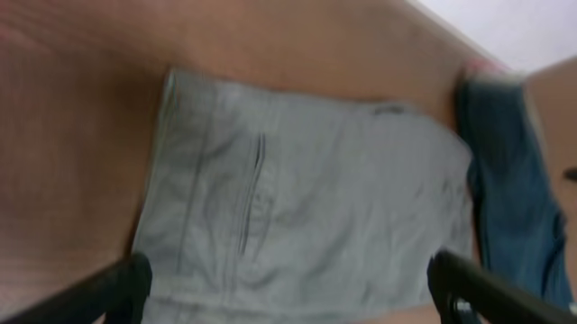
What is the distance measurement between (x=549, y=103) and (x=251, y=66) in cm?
92.1

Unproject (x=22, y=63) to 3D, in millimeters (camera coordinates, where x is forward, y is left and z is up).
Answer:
(230, 213, 79)

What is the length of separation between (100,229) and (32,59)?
14.8 centimetres

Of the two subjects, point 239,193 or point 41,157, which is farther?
point 239,193

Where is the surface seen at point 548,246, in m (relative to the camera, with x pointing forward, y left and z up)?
(0.641, -0.570, -0.185)

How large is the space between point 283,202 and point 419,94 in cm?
39.0

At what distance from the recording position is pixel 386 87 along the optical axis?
19.87 inches

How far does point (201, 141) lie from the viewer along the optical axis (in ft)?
0.98

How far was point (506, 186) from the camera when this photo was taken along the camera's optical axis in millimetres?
602

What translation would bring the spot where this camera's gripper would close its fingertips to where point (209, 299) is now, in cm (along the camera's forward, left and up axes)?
(16.8, 7.2, -9.0)

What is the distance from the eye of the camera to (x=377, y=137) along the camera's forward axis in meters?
0.46

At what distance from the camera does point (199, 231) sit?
27.3 cm

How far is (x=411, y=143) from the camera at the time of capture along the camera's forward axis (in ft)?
1.67

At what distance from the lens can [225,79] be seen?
0.33m

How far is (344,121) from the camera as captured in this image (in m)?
0.42

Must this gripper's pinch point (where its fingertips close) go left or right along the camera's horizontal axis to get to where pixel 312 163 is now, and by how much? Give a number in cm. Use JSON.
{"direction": "right", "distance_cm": 2.8}

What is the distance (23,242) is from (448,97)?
27.76 inches

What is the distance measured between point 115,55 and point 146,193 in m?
0.13

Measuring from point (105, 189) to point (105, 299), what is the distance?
0.20 metres

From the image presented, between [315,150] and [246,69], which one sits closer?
[246,69]

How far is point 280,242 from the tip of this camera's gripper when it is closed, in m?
0.23

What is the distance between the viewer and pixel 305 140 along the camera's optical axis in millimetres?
373

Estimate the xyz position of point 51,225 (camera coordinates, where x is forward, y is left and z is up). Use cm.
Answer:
(21.7, 17.9, -4.7)

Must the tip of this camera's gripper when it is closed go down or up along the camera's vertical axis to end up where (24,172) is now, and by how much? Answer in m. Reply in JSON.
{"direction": "up", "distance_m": 0.026}

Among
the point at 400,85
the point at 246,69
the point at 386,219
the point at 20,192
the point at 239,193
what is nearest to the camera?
the point at 20,192

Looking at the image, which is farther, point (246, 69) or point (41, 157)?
point (246, 69)

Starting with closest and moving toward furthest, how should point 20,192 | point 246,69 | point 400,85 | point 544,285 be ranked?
point 20,192 → point 246,69 → point 400,85 → point 544,285
